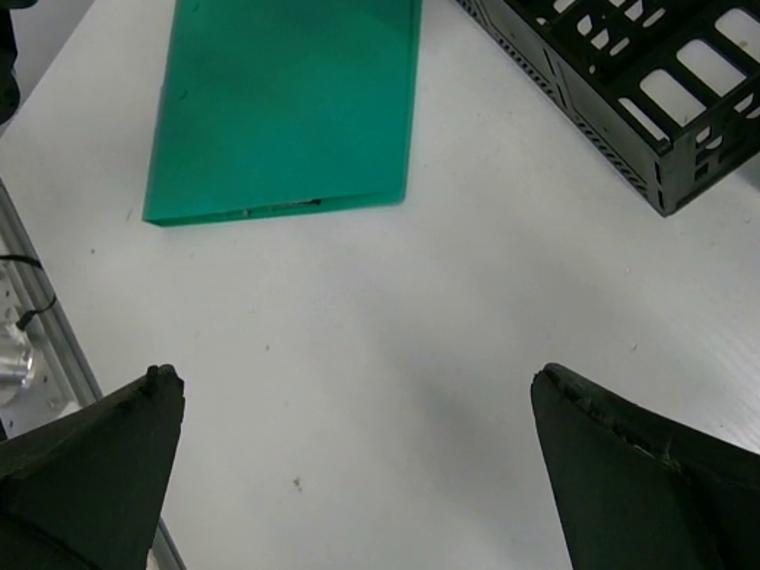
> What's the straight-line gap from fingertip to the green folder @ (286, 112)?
0.337 meters
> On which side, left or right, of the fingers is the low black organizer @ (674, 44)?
right
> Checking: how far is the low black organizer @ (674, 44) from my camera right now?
0.319 meters
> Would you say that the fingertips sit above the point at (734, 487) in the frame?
yes
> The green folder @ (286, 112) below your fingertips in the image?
no
